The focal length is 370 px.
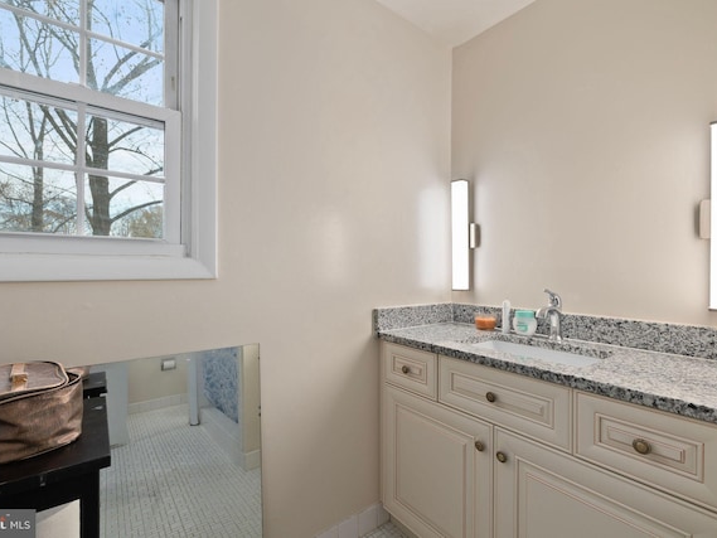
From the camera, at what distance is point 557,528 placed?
112 cm

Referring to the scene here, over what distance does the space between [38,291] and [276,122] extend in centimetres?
99

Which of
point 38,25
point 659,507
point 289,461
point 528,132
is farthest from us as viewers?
point 528,132

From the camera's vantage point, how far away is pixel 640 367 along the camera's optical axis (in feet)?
3.94

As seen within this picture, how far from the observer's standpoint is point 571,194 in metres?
1.66

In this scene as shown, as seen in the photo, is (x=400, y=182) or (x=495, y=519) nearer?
(x=495, y=519)

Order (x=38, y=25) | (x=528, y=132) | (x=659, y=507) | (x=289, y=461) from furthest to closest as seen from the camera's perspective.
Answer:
(x=528, y=132) → (x=289, y=461) → (x=38, y=25) → (x=659, y=507)

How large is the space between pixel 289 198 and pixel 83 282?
2.52 ft

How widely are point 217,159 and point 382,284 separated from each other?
3.07 feet

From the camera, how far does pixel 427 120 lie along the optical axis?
2.03 meters

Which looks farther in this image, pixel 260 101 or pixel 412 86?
pixel 412 86

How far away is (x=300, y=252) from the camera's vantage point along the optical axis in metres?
1.55

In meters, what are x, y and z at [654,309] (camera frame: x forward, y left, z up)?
(1.44, -1.14, -0.16)

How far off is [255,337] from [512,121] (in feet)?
5.30

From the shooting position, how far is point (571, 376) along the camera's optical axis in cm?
109

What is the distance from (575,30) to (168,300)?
6.65 ft

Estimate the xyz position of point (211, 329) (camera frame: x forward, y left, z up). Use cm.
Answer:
(134, 54, -22)

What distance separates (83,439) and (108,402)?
457 mm

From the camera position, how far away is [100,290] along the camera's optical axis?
44.6 inches

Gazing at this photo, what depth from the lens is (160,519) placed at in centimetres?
119

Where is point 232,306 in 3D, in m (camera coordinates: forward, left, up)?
(1.38, 0.48, -0.14)

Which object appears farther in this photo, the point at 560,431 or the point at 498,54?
the point at 498,54

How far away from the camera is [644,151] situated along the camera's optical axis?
4.77 ft
